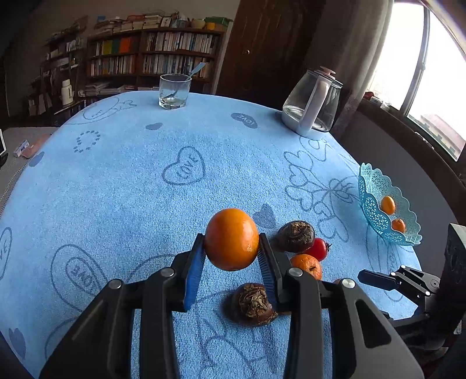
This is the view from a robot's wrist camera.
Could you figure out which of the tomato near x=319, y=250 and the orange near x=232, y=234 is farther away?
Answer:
The tomato is further away.
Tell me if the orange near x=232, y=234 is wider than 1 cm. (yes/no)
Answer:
yes
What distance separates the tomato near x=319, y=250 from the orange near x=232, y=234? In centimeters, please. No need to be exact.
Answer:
13 cm
